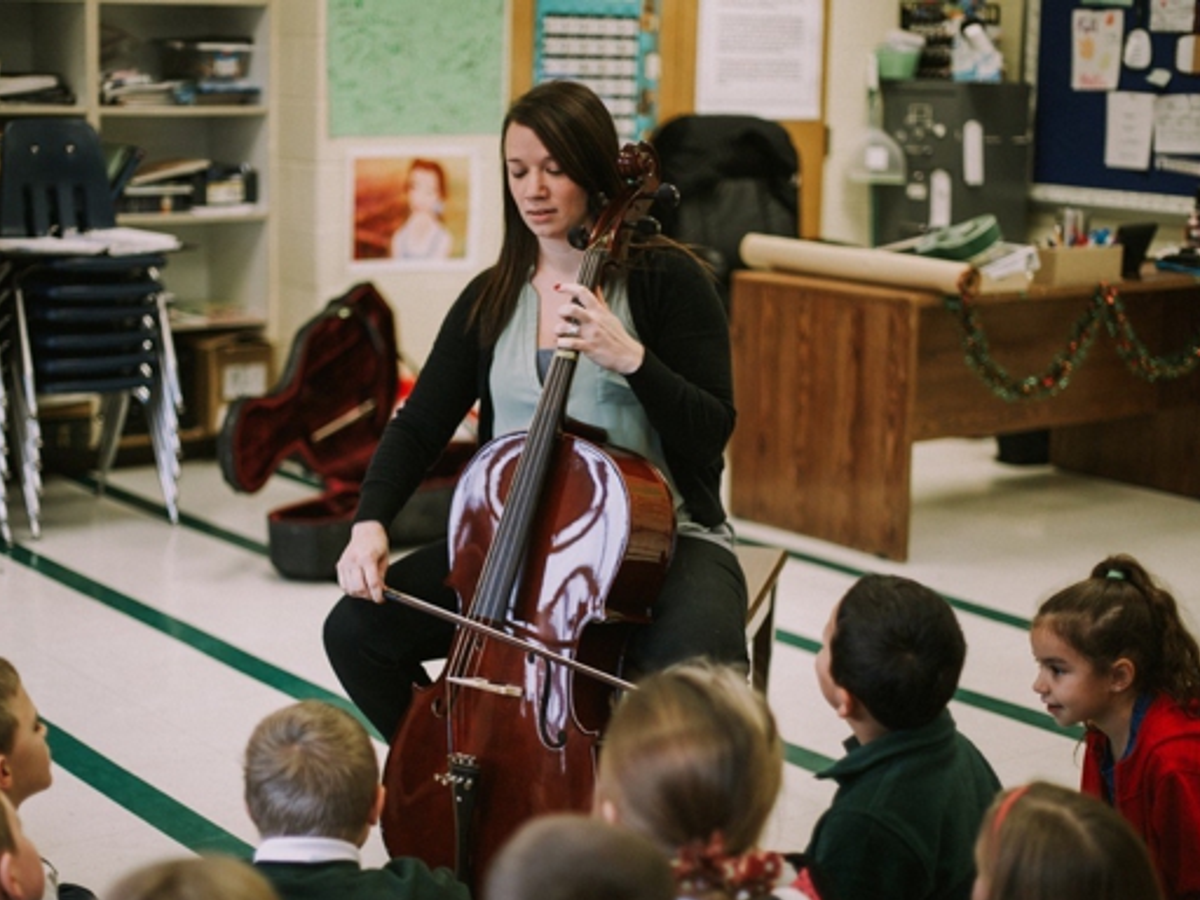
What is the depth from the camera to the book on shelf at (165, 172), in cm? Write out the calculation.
Edges: (130, 179), (210, 162)
Physical span across the view ≈ 24.9 cm
Span in pixels = √((210 - 130)² + (179 - 162)²) = 82 px
Focal length ≈ 1930 px
Depth = focal length · physical span / span in pixels = 1930 · 24.9 / 82 = 586.1 cm
